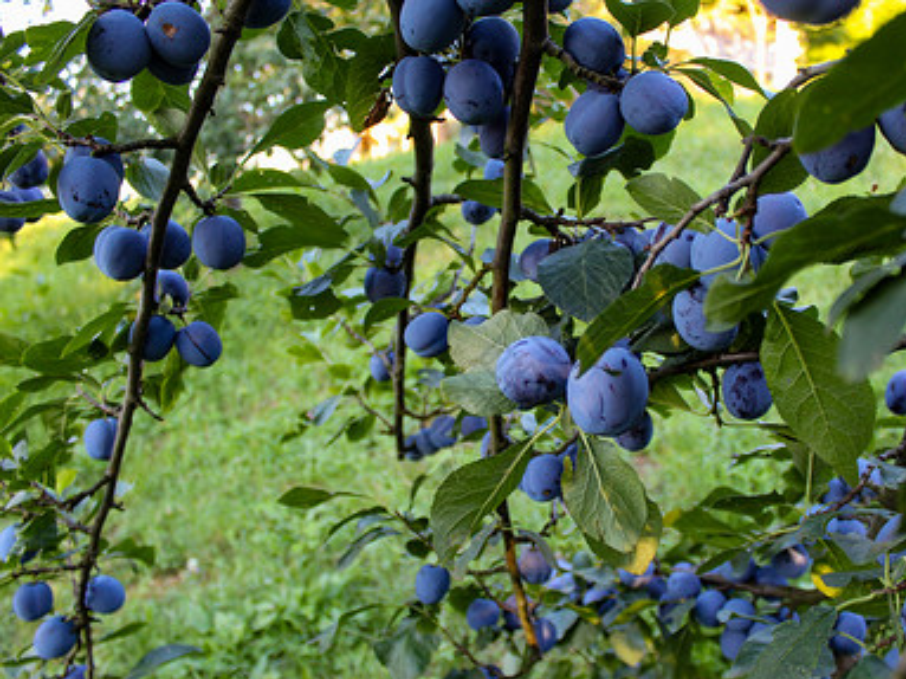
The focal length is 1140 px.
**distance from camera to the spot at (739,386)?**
About 52.9 centimeters.

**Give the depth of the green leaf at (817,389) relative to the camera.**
About 47.4 centimeters.

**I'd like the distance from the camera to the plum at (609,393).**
About 44.1 centimeters.

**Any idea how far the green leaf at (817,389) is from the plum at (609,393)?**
About 9.5 centimeters.

